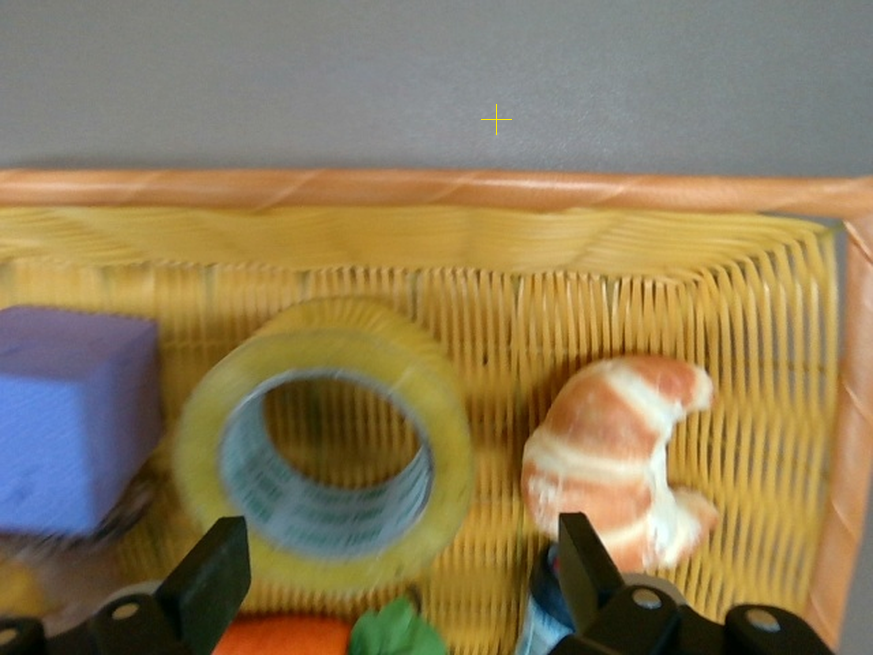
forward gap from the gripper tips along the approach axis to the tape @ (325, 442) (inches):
3.4
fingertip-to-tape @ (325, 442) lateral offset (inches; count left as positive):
+1.7
